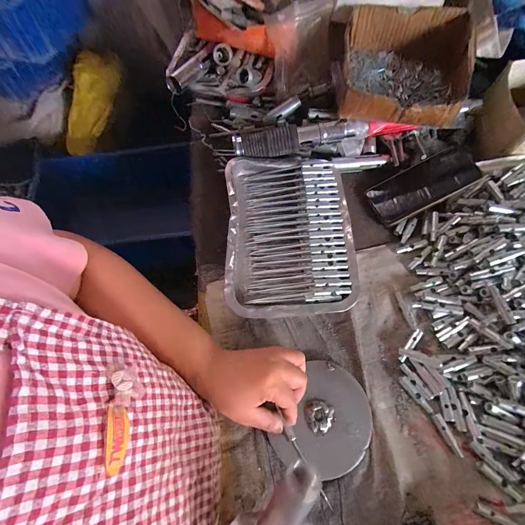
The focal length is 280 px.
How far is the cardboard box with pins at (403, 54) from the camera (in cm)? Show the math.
Edge pixels: (330, 66), (474, 66)
Real size: about 21.5 cm
Size in pixels = 474 - 330 = 144 px
Depth = focal length * real size / size in pixels = 280 * 21.5 / 144 = 41.8 cm
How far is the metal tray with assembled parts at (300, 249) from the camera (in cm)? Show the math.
Edge pixels: (291, 158), (291, 317)
Real size: about 23.6 cm
Size in pixels = 317 - 158 = 159 px
Depth = focal length * real size / size in pixels = 280 * 23.6 / 159 = 41.6 cm
